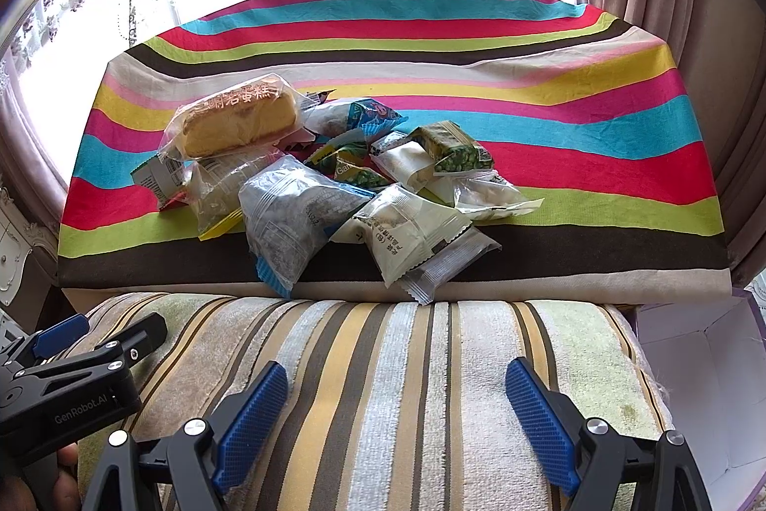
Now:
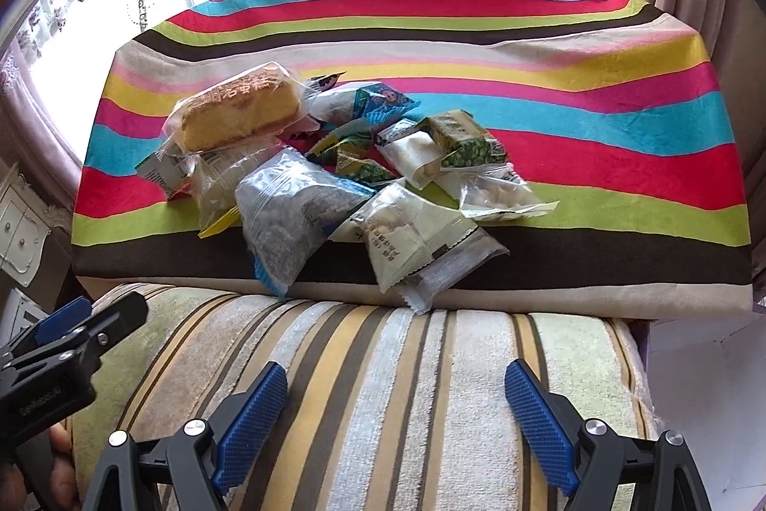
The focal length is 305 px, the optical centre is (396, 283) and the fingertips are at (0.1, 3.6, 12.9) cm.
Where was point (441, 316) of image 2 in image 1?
[444, 305]
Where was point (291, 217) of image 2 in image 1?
[296, 217]
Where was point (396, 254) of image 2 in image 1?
[399, 248]
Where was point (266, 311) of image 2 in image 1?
[271, 308]
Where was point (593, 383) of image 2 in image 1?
[596, 353]
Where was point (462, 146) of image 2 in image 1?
[453, 152]
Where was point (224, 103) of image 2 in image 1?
[227, 110]
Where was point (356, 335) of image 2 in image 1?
[363, 325]
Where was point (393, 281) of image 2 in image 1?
[397, 275]
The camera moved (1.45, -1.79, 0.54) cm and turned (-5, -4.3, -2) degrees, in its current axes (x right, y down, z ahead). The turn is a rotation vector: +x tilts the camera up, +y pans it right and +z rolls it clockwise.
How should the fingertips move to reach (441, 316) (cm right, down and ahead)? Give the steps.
In image 1: (444, 305)
Lens distortion: small
With the camera's turn undone = (444, 305) rotated by (5, 4.3, 2) degrees = (467, 281)
Parallax in y = 281 - 316 = -35 px
Pixels from centre = 281 - 283 = -2 px
Depth = (focal length × move down - pixels from centre × move ahead) / parallax = (305 × (-1.79) - (-2) × 0.54) / (-35) = (-545.95 - (-1.08)) / (-35) = -544.87 / (-35) = 15.6 cm
Right of the camera = (x - centre x) × depth / focal length = (441 - 396) × 15.6 / 305 = 2.3 cm
Down from the camera = (y - centre y) × depth / focal length = (316 - 283) × 15.6 / 305 = 1.7 cm
From the fingertips = (right, down, depth) - fingertips = (2.3, 1.7, 15.6) - (0.1, 3.6, 12.9) = (2.2, -1.9, 2.7) cm
Is that point where the fingertips would close? no
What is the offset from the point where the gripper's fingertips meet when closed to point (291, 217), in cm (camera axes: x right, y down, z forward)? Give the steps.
In image 1: (296, 217)
Lens distortion: small
With the camera's turn undone = (296, 217) rotated by (5, 4.3, 2) degrees = (322, 187)
Parallax in x = 322 - 291 = 31 px
Pixels from centre = 322 - 396 = -74 px
Depth = (focal length × move right - pixels from centre × move ahead) / parallax = (305 × 1.45 - (-74) × 0.54) / 31 = (442.25 - (-39.96)) / 31 = 482.21 / 31 = 15.6 cm
Right of the camera ≈ -5.7 cm
Down from the camera ≈ -3.6 cm
From the fingertips = (right, down, depth) - fingertips = (-5.7, -3.6, 15.6) - (0.1, 3.6, 12.9) = (-5.8, -7.2, 2.7) cm
Is that point where the fingertips would close? no
